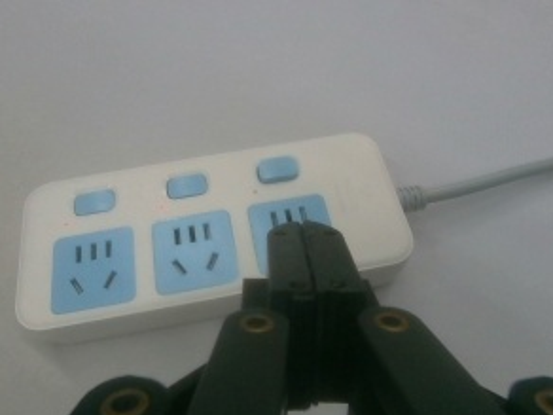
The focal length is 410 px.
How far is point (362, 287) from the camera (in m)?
0.085
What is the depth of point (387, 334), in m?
0.070
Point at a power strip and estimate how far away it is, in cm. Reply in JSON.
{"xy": [142, 247], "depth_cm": 17.4}
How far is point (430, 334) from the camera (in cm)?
7.0
